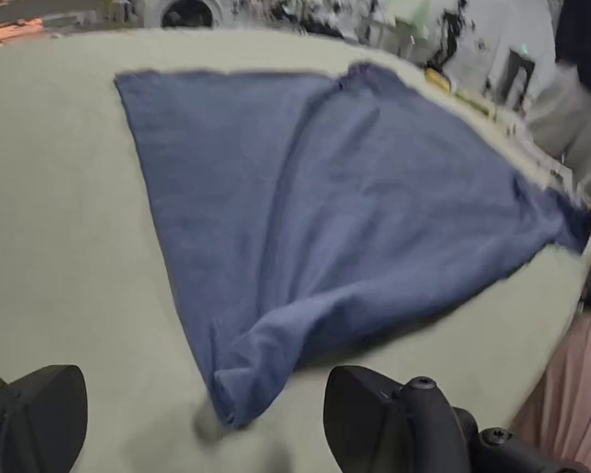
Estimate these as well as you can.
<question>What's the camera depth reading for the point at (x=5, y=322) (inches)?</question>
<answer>About 4.1 in from the camera.</answer>
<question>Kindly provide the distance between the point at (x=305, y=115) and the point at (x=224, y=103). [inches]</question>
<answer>roughly 4.0 in</answer>
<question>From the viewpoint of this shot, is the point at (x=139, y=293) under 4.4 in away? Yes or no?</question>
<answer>no</answer>
